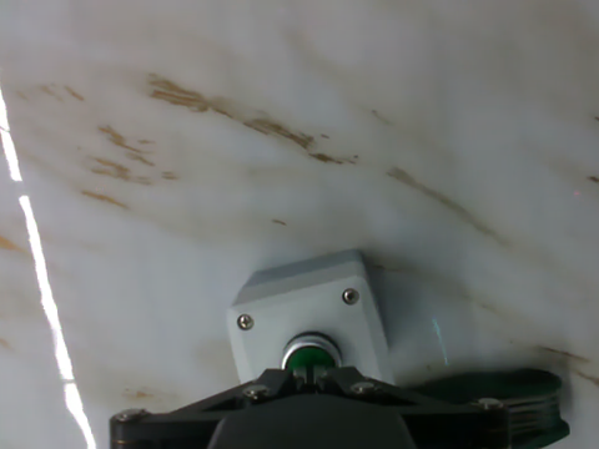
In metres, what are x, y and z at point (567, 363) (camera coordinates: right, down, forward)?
(0.155, 0.081, 0.324)

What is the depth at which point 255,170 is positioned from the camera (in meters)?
0.321

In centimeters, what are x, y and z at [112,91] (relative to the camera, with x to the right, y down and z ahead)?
(-10.4, -7.5, 32.1)

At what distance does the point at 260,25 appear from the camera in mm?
311

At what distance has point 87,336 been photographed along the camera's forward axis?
0.342m

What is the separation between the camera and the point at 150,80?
319mm

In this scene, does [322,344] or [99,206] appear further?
[99,206]

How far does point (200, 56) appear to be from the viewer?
0.315m

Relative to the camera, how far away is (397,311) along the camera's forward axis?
0.326 metres

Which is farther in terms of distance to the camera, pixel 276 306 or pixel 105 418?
pixel 105 418

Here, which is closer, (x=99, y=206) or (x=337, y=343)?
(x=337, y=343)

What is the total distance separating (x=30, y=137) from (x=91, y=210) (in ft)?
0.173

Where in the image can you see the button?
(310, 357)

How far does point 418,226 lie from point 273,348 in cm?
11.4

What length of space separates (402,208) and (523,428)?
141 mm

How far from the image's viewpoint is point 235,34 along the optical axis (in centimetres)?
31.3

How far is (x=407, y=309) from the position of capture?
1.069 feet

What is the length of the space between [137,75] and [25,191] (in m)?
0.094
